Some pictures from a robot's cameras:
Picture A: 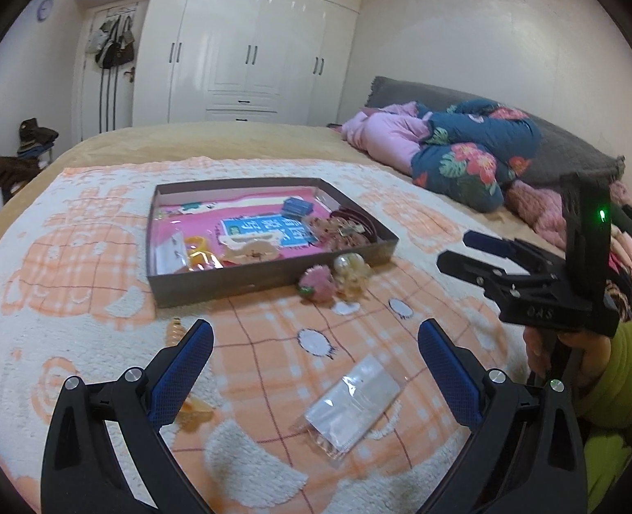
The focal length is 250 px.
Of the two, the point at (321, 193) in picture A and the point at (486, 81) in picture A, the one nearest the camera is the point at (321, 193) in picture A.
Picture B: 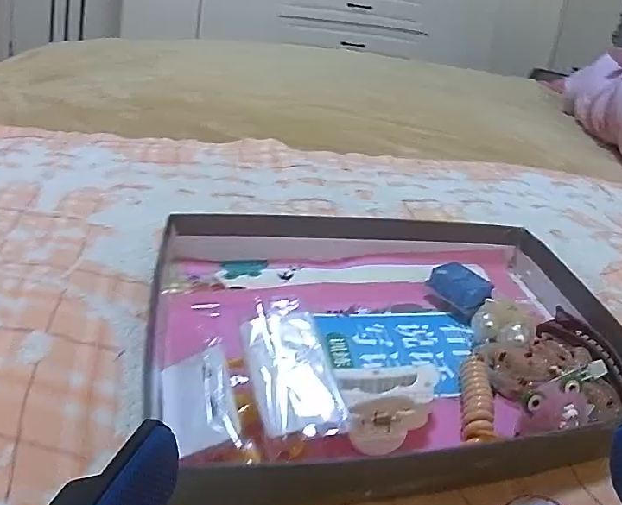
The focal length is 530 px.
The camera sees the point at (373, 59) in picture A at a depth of 206.1 cm.
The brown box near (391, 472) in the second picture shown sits 22.0 cm from the camera.
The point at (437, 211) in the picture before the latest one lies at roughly 56.3 cm from the camera.
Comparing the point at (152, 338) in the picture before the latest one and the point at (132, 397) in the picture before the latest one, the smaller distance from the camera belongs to the point at (132, 397) in the picture before the latest one.
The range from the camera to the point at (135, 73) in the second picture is 103.0 cm.
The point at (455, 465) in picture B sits 22.7 cm from the camera.
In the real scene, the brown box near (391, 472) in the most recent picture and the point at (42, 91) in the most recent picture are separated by 90.9 cm, point to point.
